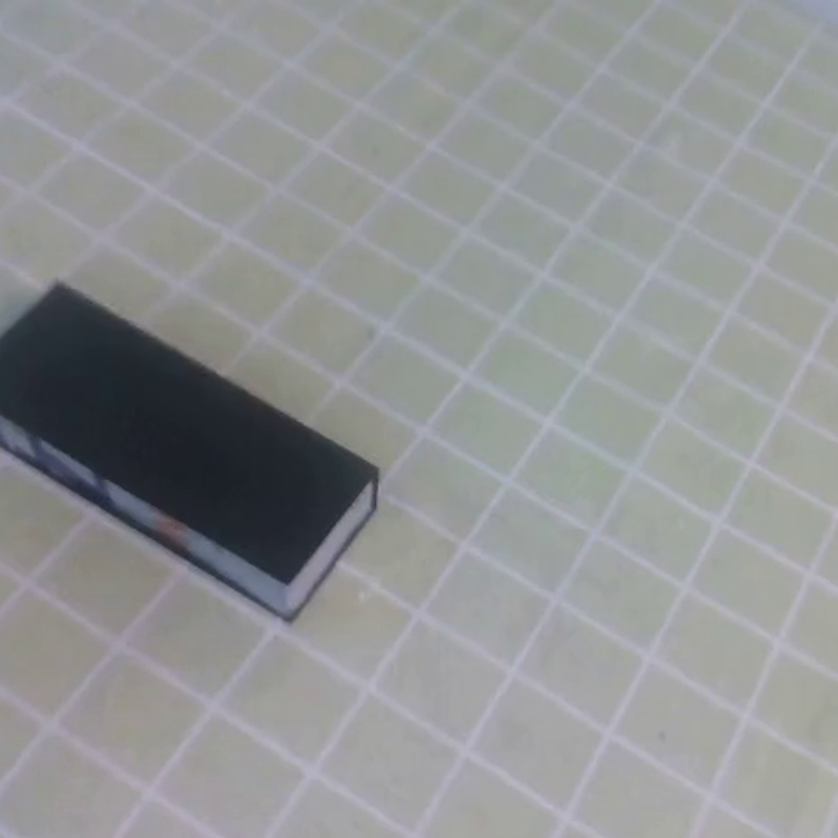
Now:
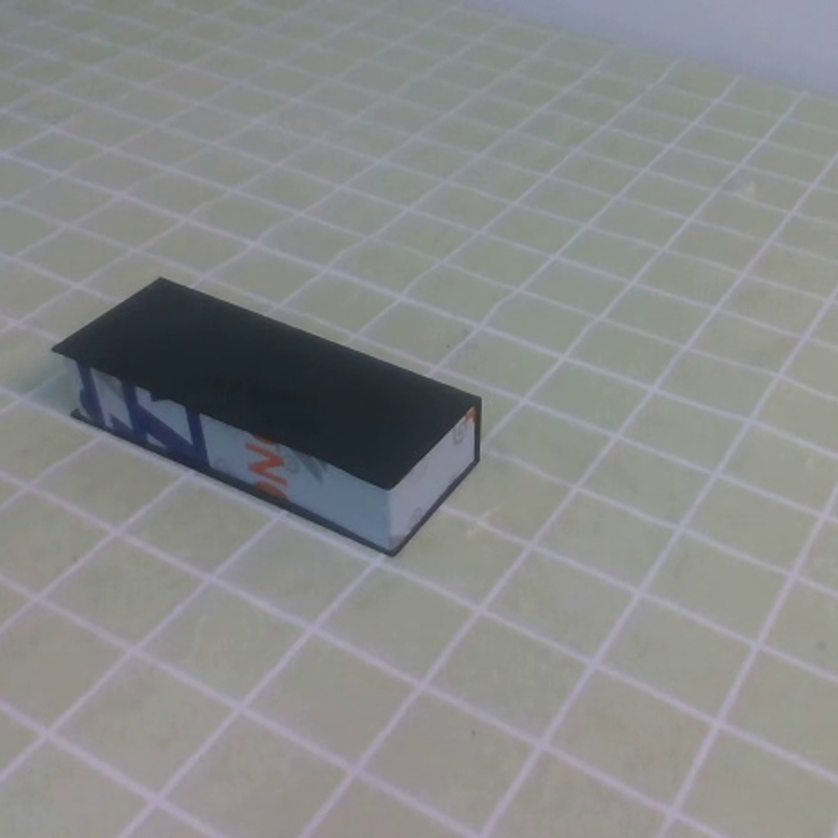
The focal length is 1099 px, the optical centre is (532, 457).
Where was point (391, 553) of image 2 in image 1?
[288, 619]
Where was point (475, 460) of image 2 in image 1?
[372, 509]
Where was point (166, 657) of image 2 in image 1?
[81, 731]
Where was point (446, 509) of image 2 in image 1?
[342, 566]
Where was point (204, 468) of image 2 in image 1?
[107, 506]
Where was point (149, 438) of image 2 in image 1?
[52, 469]
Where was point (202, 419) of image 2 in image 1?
[107, 481]
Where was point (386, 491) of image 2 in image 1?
[284, 584]
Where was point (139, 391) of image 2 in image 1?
[43, 441]
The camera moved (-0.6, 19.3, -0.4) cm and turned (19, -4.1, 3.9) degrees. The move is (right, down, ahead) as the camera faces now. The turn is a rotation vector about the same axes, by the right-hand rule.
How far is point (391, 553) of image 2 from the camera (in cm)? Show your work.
Same point in image 1: (288, 619)
Lens distortion: small
With the camera's turn undone = (288, 619) rotated by (-19, 4.1, -3.9) degrees = (373, 1037)
Parallax in y = 1037 − 553 = 484 px
Pixels from centre = 1037 − 457 = 580 px
Depth = (focal length × move down − pixels from centre × move ahead) / parallax = (1099 × 19.3 − 580 × (-0.4)) / 484 = (21210.7 − (-232)) / 484 = 21442.7 / 484 = 44.3 cm
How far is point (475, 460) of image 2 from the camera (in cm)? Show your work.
Same point in image 1: (372, 509)
Lens distortion: small
With the camera's turn undone = (372, 509) rotated by (-19, 4.1, -3.9) degrees = (460, 902)
Parallax in y = 902 − 460 = 442 px
Pixels from centre = 902 − 457 = 445 px
Depth = (focal length × move down − pixels from centre × move ahead) / parallax = (1099 × 19.3 − 445 × (-0.4)) / 442 = (21210.7 − (-178)) / 442 = 21388.7 / 442 = 48.4 cm
